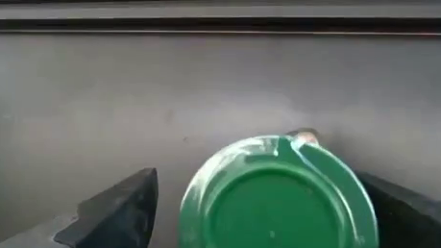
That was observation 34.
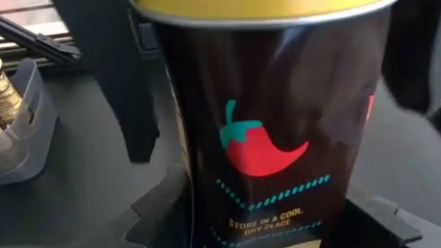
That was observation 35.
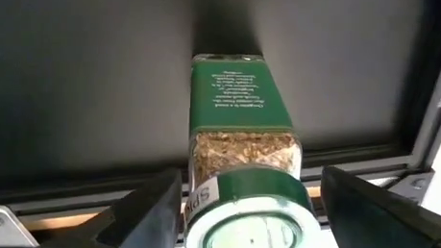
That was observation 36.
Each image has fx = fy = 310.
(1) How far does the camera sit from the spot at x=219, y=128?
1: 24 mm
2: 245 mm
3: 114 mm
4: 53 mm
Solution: 3
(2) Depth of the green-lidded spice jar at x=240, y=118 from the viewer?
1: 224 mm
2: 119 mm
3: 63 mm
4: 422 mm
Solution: 2
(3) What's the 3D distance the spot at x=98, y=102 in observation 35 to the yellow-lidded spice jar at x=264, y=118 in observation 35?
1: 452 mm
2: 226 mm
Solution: 1
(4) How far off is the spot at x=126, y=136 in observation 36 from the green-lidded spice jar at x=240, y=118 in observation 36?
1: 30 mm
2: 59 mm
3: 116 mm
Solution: 3
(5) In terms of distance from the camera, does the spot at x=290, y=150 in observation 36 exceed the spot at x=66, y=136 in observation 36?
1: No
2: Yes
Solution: 1
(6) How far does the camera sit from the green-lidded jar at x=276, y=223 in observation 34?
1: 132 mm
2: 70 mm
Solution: 2
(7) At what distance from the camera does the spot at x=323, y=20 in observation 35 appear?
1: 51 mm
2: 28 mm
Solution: 1
